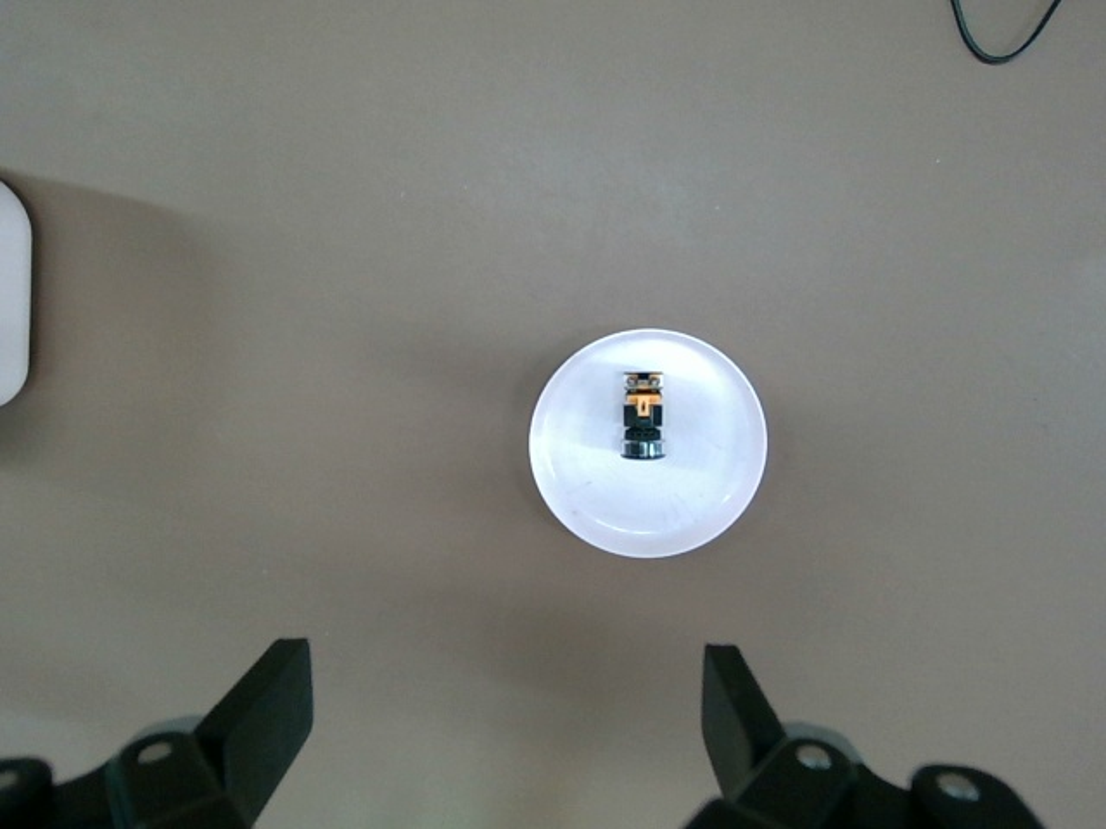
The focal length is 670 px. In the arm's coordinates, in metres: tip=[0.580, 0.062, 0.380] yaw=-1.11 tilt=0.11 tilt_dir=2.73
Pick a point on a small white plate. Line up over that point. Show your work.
Small white plate: at (631, 508)
Going straight down, the gripper lands at: (578, 404)
Offset right in the image ≈ 0.044 m
Offset up in the image ≈ -0.087 m
Image right, in the arm's axes = (cos(yaw), sin(yaw)) = (cos(-1.11), sin(-1.11)) = (0.445, -0.896)
Image up, in the arm's axes = (-sin(yaw), cos(yaw)) = (0.896, 0.445)
Move = offset right × image right + offset up × image up = 0.044 × (0.445, -0.896) + (-0.087) × (0.896, 0.445) = (-0.058, -0.078) m
Target = tip + move = (0.580, 0.062) + (-0.058, -0.078) = (0.522, -0.016) m
Length of the move = √((-0.058)² + (-0.078)²) = 0.097 m
Lined up already (within 0.02 m)? 0.097 ≥ 0.02, so no
